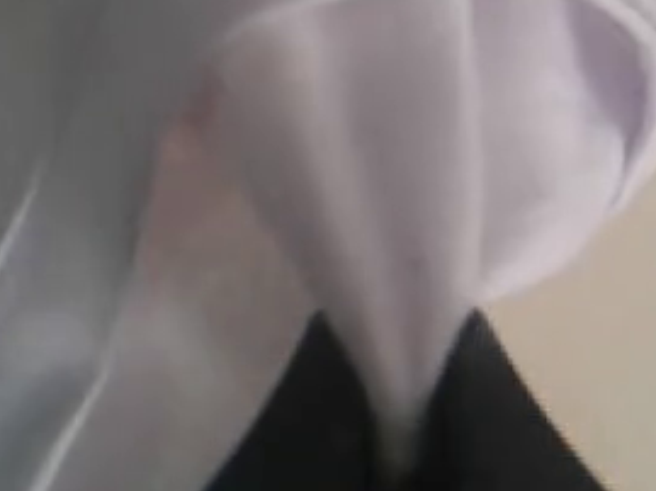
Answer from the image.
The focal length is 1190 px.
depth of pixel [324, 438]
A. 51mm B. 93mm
B. 93mm

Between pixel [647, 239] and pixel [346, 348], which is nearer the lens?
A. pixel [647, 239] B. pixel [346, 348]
B. pixel [346, 348]

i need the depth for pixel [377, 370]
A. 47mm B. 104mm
B. 104mm

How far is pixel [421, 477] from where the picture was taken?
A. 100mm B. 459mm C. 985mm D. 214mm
A. 100mm

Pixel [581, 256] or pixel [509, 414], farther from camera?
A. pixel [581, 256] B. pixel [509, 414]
A. pixel [581, 256]

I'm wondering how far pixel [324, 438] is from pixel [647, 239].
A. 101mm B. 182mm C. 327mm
B. 182mm

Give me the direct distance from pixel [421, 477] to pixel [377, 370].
10mm

